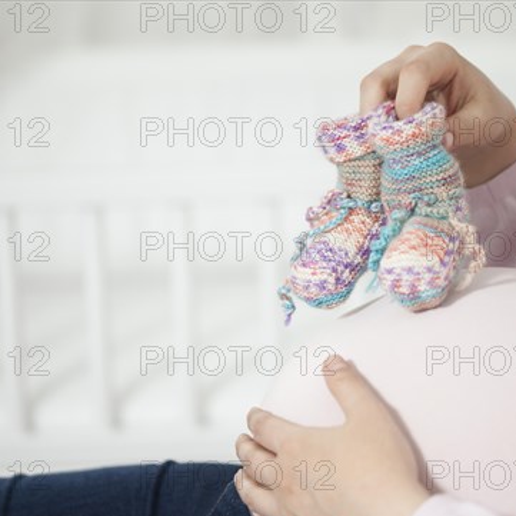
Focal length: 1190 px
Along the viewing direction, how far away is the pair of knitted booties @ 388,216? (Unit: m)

0.693

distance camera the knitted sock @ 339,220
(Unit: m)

0.697

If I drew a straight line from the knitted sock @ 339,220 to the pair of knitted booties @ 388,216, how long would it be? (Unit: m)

0.028

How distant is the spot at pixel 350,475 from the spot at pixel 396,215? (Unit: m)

0.151

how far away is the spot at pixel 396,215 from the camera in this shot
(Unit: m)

0.679

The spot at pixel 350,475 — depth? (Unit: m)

0.632

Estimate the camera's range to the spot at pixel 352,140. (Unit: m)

0.684

